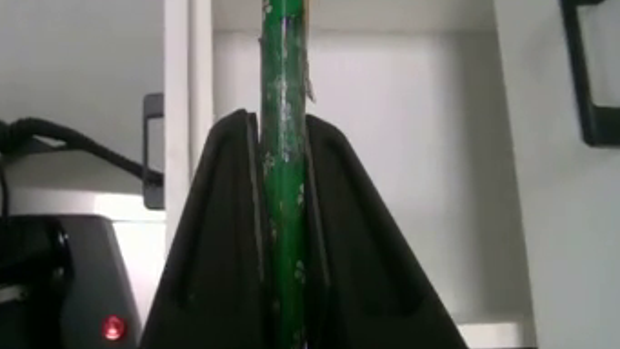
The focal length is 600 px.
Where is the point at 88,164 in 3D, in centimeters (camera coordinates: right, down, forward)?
(-28.4, -1.3, 73.0)

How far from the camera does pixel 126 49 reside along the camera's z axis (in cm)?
97.7

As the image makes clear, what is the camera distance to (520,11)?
43.5 centimetres

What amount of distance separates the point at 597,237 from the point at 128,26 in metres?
0.830

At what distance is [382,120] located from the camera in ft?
2.051

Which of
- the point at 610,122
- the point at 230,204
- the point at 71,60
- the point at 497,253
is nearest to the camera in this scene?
the point at 230,204

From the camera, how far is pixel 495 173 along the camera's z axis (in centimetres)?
63.4

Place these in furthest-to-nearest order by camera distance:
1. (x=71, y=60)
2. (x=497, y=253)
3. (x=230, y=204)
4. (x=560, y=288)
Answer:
1. (x=71, y=60)
2. (x=497, y=253)
3. (x=560, y=288)
4. (x=230, y=204)

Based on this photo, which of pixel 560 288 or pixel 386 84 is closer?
pixel 560 288

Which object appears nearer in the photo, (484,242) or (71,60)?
(484,242)

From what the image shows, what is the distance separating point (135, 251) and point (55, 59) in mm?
445

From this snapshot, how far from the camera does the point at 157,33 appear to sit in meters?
0.985

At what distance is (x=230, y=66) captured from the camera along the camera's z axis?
0.607 metres

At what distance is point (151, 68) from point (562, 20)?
0.748 metres

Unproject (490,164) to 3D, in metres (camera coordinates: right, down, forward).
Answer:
(0.179, -0.011, 0.634)

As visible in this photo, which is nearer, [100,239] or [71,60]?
[100,239]

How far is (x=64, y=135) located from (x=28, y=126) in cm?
4.7

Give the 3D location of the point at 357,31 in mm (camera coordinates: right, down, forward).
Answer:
(47, -151, 632)

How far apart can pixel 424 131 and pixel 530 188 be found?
0.206 meters

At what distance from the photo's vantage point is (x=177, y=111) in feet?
1.365

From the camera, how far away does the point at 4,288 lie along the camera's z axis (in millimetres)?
717

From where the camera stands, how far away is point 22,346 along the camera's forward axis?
0.709 meters

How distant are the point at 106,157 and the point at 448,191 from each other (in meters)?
0.417
